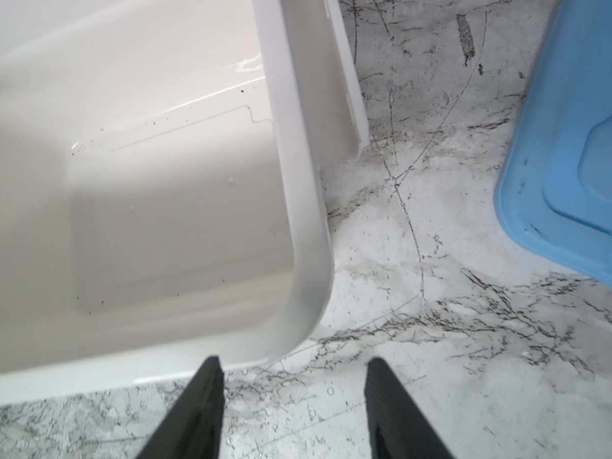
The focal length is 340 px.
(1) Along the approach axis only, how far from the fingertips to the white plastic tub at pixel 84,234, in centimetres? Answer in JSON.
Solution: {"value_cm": 24}
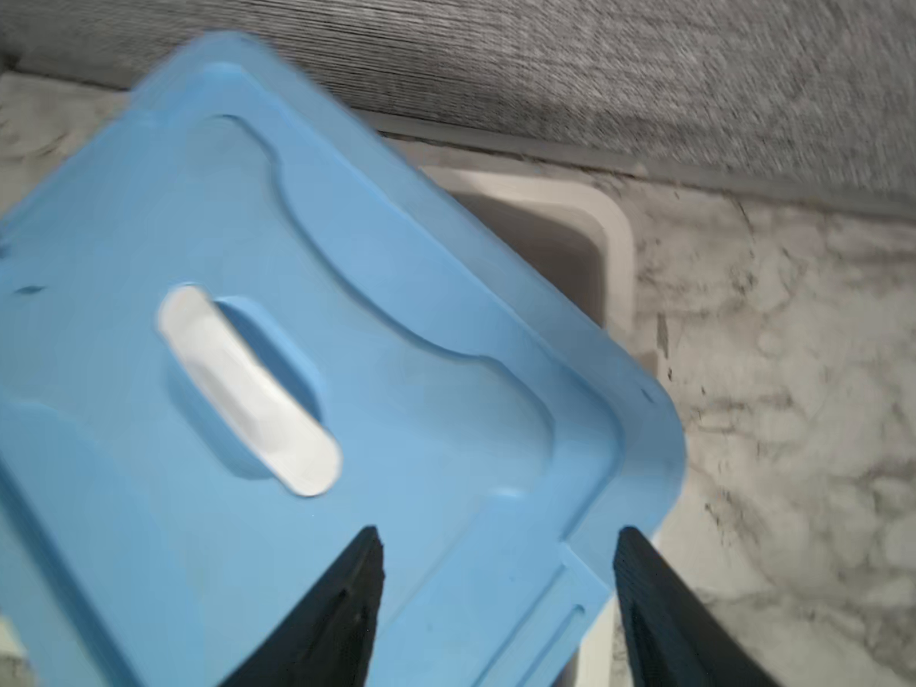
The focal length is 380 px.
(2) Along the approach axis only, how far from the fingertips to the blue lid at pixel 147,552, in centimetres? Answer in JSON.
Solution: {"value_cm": 4}
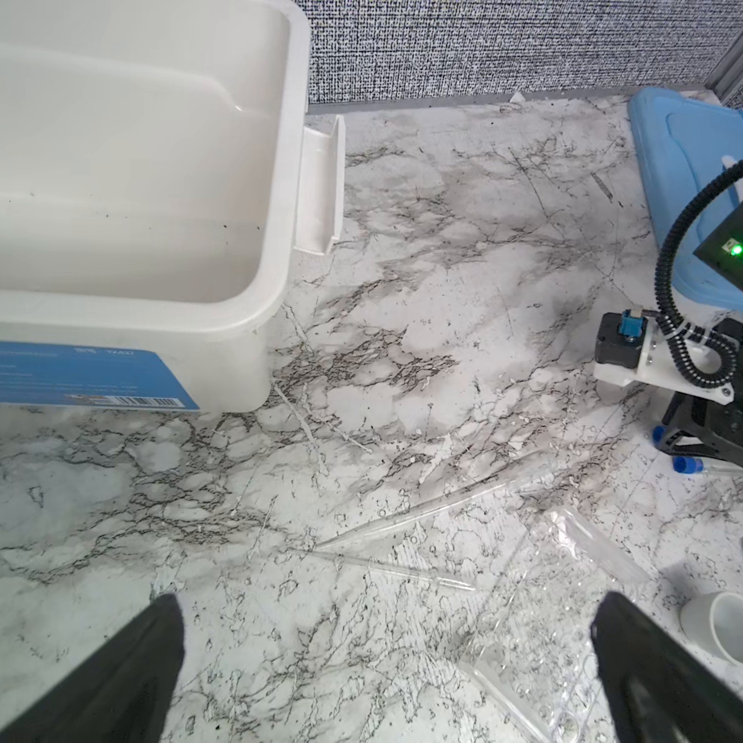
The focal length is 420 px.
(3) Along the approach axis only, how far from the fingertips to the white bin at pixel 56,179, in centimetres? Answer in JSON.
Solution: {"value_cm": 34}
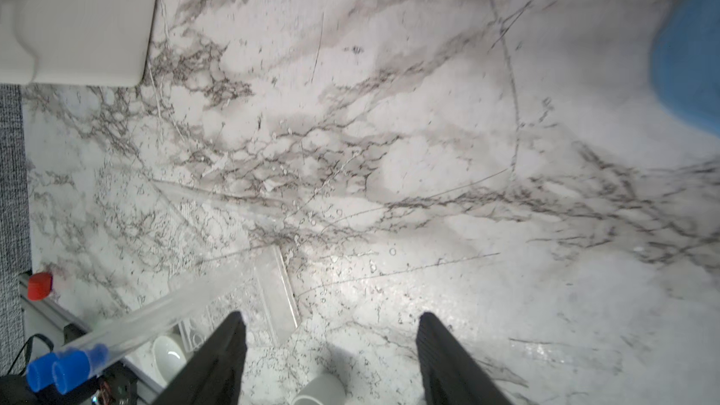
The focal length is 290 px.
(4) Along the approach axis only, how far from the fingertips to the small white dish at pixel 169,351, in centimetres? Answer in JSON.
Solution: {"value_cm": 16}
